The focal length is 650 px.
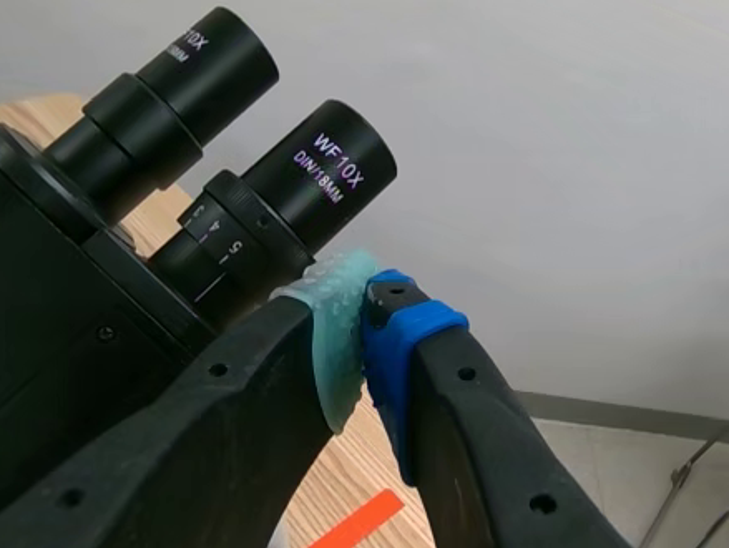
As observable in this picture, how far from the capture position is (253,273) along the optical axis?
6.50 inches

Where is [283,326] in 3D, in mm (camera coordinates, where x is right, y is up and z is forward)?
(-12, -8, 100)

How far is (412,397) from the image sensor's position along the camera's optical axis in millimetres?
100

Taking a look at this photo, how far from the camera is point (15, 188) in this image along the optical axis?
0.472ft

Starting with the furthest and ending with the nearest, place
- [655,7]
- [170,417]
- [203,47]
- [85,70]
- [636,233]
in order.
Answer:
[636,233]
[85,70]
[655,7]
[203,47]
[170,417]

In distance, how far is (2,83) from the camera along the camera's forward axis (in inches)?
40.46

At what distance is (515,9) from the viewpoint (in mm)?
890

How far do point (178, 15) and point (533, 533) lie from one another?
3.273ft

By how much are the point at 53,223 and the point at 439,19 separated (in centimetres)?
85.5

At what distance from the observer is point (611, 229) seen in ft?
3.748

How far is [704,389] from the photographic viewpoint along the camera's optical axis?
141.7 centimetres

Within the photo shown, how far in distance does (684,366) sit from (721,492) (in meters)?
0.385

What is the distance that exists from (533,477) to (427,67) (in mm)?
952

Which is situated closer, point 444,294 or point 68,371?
point 68,371

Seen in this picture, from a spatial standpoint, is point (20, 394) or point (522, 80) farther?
point (522, 80)

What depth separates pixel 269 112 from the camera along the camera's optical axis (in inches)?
40.55

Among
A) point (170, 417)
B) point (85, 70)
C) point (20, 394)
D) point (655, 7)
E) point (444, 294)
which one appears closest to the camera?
point (170, 417)

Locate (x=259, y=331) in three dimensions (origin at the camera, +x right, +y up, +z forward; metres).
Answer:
(-0.015, -0.009, 0.099)

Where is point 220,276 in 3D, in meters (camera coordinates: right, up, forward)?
(-0.035, -0.001, 0.164)

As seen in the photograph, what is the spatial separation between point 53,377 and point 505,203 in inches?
40.47

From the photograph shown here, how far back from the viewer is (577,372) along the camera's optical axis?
1439 mm

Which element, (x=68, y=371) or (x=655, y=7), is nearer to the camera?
(x=68, y=371)
